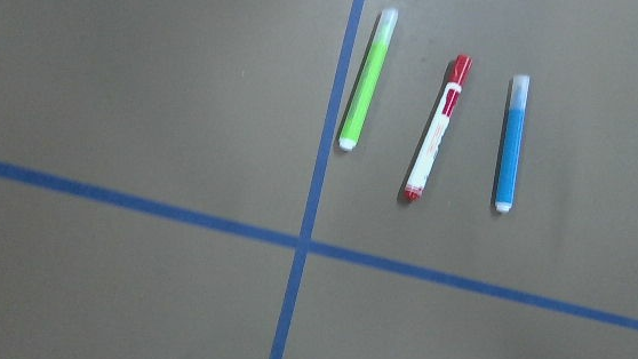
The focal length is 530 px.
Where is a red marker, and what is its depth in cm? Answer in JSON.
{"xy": [428, 151], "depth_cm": 47.8}
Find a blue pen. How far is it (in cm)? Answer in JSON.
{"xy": [519, 90], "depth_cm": 52.6}
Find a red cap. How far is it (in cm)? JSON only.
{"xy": [463, 62], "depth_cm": 50.5}
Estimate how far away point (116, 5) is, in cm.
41.1
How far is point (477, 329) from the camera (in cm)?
48.2
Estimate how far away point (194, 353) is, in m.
0.397
